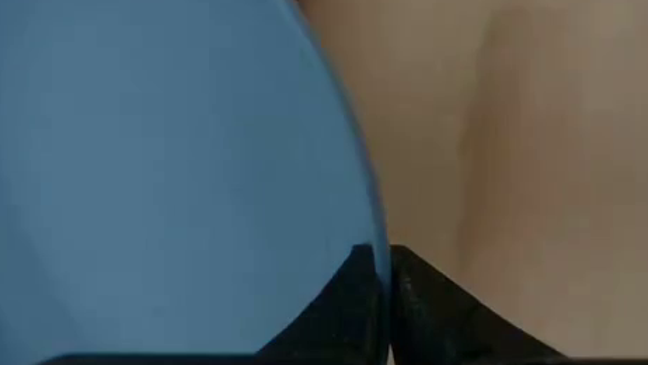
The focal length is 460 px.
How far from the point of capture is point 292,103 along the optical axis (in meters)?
0.111

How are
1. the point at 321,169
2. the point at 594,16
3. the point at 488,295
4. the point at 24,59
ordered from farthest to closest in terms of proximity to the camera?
the point at 488,295 → the point at 594,16 → the point at 24,59 → the point at 321,169

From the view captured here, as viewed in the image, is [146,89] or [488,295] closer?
[146,89]

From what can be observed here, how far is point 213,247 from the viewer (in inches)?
5.81

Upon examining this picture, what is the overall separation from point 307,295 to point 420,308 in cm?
5.7

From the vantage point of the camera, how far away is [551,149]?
0.713ft

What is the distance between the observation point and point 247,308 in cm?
14.4

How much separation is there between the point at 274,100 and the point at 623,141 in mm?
175

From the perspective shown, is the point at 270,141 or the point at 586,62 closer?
the point at 270,141

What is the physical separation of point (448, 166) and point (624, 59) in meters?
0.095

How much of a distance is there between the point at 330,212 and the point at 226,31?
52mm

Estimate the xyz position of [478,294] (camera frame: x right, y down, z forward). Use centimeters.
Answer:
(8.3, 6.0, 23.7)

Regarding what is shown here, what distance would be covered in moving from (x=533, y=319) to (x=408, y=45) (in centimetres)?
15.9

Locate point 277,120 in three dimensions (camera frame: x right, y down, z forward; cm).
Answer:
(-1.2, -1.6, 11.6)

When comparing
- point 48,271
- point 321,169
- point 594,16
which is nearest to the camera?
point 321,169

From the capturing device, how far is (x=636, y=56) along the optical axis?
0.653 ft

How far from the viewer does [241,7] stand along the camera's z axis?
0.359 ft

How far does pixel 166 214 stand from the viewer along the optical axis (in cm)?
15.3

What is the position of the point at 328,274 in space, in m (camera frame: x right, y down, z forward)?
(0.001, 0.024, 0.120)

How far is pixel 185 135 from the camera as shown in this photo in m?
0.137

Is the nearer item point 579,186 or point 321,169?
point 321,169

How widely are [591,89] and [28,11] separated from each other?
22.7cm

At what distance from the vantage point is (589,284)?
0.696 feet
